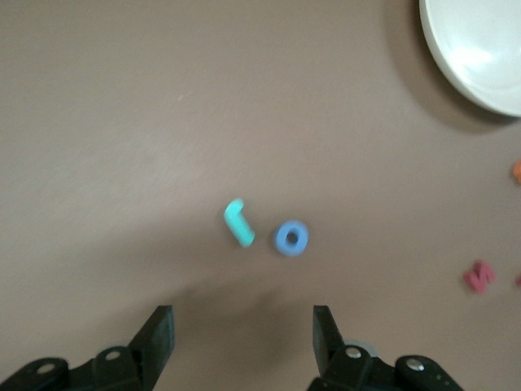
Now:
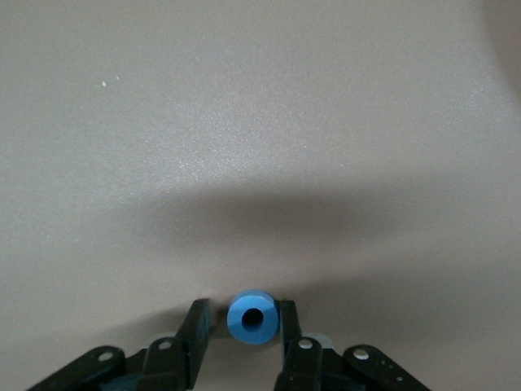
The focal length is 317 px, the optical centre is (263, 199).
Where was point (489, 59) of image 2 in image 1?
[397, 77]
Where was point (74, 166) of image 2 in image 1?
[165, 152]
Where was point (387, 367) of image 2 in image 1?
on the gripper
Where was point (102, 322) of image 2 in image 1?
[192, 257]
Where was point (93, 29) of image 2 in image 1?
[171, 63]
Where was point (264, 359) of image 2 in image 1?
[299, 267]
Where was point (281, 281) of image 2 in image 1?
[303, 215]
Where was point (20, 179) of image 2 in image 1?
[128, 164]
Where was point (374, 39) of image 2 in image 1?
[338, 67]
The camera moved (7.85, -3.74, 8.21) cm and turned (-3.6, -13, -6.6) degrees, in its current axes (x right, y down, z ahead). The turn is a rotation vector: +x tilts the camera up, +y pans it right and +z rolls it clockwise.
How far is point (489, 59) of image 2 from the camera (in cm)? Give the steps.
Match in image 1: (397, 77)
Lens distortion: small
Without the rotation = (397, 77) rotated by (3.6, 13, 6.6) degrees = (516, 57)
Shift in x = 516 − 489 = 27 px
Pixels from centre = 516 − 263 = 253 px
Depth = (focal length × move right − pixels from centre × move ahead) ÷ shift = (317 × 7.85 − 253 × 8.21) ÷ 27 = (2488.45 − 2077.13) ÷ 27 = 411.32 ÷ 27 = 15.2 cm
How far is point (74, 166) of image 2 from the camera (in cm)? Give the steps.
Match in image 1: (165, 152)
Lens distortion: small
Without the rotation = (165, 152) rotated by (3.6, 13, 6.6) degrees = (246, 127)
Shift in x = 246 − 74 = 172 px
Pixels from centre = 246 − 263 = -17 px
Depth = (focal length × move right − pixels from centre × move ahead) ÷ shift = (317 × 7.85 − (-17) × 8.21) ÷ 172 = (2488.45 − (-139.57)) ÷ 172 = 2628.02 ÷ 172 = 15.3 cm
